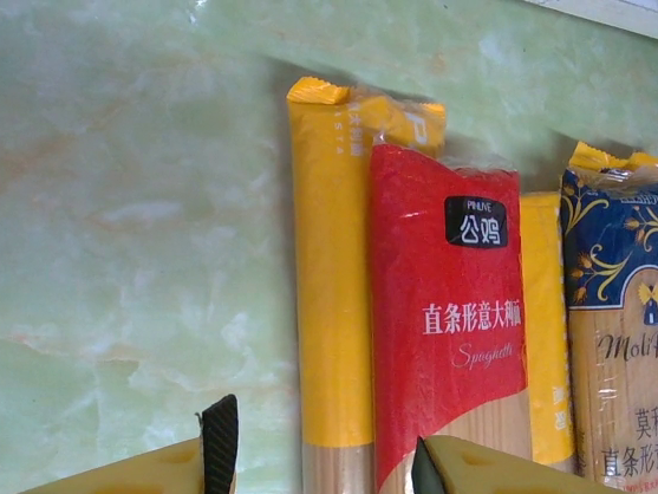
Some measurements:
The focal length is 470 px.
Operator: How far forward of the tool tip is the yellow spaghetti bag at <332, 272>, along the tool axis? Use a full sentence.
Robot: The remaining forward travel before the fingers are even with the yellow spaghetti bag at <332, 272> is 101mm.
Operator: Tell me the sideways offset of the yellow spaghetti bag at <332, 272> relative to the end effector. Use a full sentence.
Robot: For the fingers to line up with the yellow spaghetti bag at <332, 272>, the hand should shift 1mm to the right.
